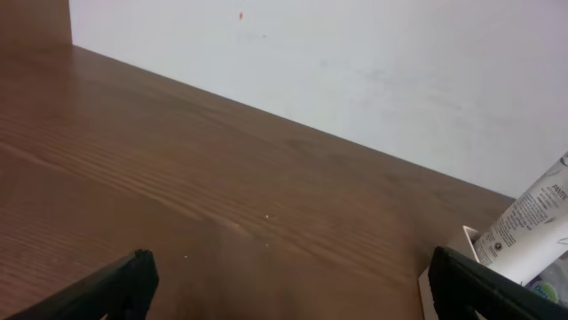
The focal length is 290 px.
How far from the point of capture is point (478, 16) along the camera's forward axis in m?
0.483

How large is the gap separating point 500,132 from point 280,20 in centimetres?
48.6

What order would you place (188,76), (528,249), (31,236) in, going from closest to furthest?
(528,249)
(31,236)
(188,76)

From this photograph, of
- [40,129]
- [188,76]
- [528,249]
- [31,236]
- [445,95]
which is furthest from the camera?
[188,76]

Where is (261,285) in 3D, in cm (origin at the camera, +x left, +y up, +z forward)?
(2.4, -12.2, 28.0)

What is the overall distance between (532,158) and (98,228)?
2.486ft

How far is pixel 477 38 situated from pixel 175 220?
56.5cm

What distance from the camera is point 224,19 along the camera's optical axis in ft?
1.813

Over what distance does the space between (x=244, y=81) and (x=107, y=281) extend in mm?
570

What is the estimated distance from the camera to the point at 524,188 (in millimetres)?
621

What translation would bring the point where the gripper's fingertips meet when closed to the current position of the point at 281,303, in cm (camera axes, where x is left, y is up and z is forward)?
(0.3, -10.0, 17.5)

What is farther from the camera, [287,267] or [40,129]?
[40,129]

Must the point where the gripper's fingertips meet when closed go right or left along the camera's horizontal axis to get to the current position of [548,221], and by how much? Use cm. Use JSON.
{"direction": "right", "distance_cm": 20.4}

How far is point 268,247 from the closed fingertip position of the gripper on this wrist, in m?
0.236

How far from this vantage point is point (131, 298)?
0.082m

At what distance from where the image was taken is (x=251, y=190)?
1.299 ft

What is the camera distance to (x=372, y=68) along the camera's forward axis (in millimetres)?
551

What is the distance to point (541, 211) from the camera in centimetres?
23.0

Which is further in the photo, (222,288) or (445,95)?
(445,95)

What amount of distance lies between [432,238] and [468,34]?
0.358 metres

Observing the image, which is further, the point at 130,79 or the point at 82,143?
the point at 130,79

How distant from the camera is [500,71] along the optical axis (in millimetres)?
517

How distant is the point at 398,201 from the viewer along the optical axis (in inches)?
18.96

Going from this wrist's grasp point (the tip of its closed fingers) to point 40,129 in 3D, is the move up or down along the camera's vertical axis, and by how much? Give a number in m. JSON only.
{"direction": "up", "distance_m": 0.075}

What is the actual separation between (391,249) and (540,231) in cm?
17.7

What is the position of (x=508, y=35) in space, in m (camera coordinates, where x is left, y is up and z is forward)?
(-0.380, 0.215, 0.489)

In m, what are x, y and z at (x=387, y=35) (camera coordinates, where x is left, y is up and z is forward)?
(-0.183, 0.227, 0.519)
